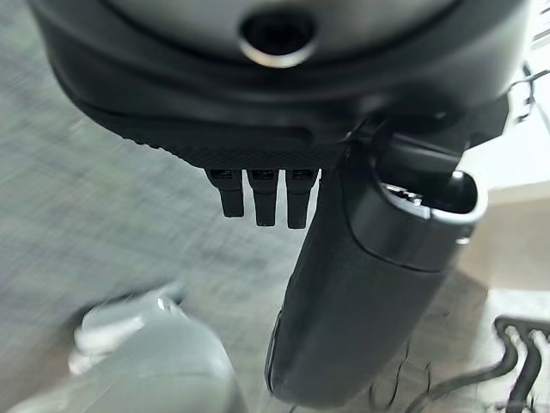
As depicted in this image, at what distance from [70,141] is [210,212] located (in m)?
0.307

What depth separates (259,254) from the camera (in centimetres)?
74.3

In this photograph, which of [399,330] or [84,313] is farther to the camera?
[84,313]

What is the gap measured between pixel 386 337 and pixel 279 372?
0.134ft

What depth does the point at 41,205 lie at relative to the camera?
0.475 metres

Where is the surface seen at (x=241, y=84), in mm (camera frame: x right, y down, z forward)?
(-8, -24, 47)

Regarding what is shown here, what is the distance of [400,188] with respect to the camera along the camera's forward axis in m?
0.060

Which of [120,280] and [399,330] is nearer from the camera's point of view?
[399,330]

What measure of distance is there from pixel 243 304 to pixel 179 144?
698 mm

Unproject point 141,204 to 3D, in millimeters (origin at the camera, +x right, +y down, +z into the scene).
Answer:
(-318, -26, 570)

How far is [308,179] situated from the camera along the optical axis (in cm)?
12.2

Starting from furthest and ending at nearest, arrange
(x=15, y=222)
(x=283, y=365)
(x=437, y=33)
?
(x=15, y=222)
(x=283, y=365)
(x=437, y=33)

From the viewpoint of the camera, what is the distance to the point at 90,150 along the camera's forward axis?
52.4 cm

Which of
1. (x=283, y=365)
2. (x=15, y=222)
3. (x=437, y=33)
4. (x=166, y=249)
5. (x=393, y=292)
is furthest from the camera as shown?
(x=166, y=249)

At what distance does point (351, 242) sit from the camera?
0.192 feet

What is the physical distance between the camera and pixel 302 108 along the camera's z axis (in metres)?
0.051

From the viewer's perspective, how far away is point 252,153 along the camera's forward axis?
7.8 cm

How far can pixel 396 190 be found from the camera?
0.195 feet

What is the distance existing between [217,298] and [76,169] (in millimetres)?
411

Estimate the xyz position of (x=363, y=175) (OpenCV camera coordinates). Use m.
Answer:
(0.016, -0.009, 0.056)

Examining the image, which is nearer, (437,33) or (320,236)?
(437,33)

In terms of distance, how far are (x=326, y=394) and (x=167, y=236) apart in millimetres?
587

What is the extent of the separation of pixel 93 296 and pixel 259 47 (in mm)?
627
